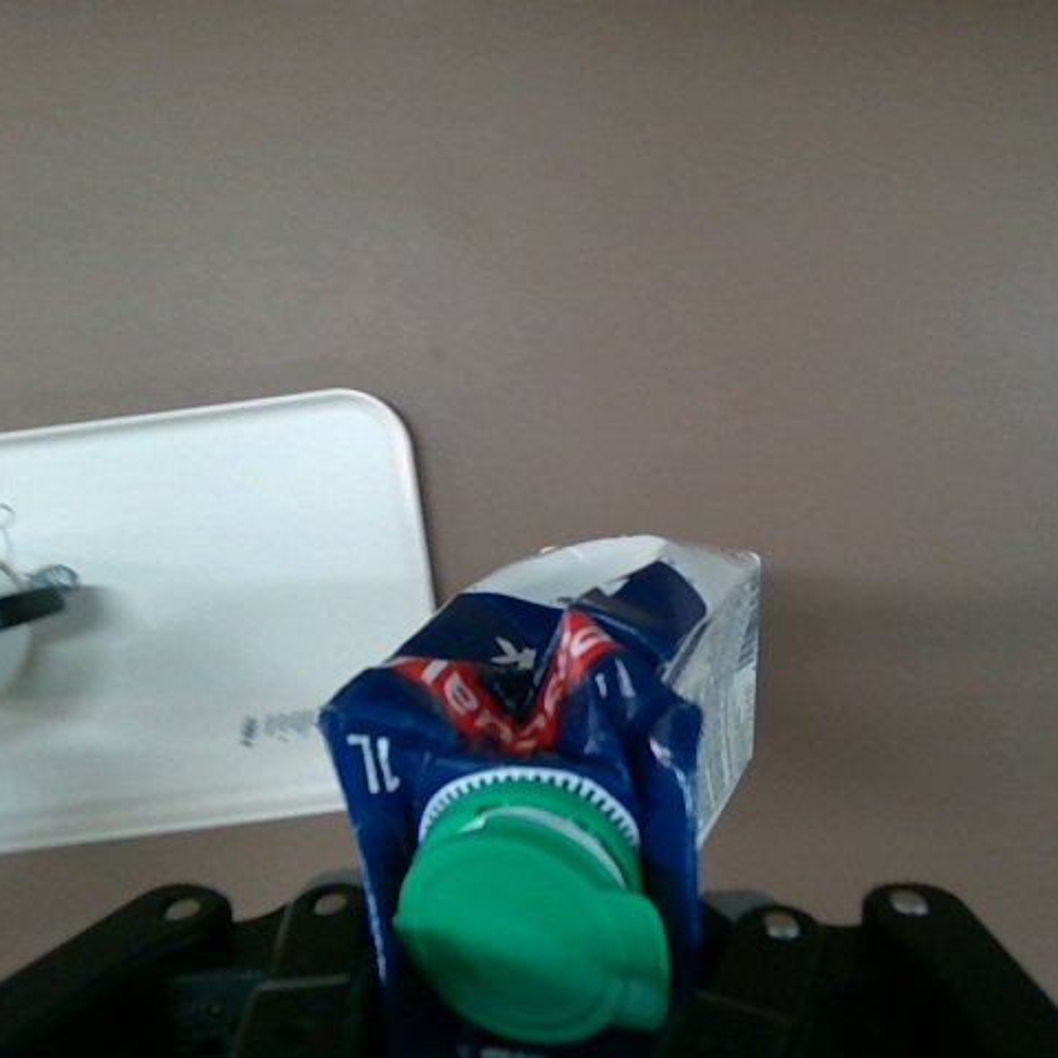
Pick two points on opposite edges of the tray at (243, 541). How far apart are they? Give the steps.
Real span ≈ 22.5 cm
Edges: (123, 420), (174, 829)
Apparent span = √((174 − 123)² + (829 − 420)²) = 412 px
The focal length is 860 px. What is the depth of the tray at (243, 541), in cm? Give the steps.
Depth = focal length × real span ÷ apparent span = 860 × 22.5 ÷ 412 = 47.0 cm
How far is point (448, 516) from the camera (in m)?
0.453
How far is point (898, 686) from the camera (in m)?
0.463
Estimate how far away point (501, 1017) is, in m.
0.103
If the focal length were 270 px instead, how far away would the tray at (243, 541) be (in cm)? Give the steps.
Depth = focal length × real span ÷ apparent span = 270 × 22.5 ÷ 412 = 14.7 cm
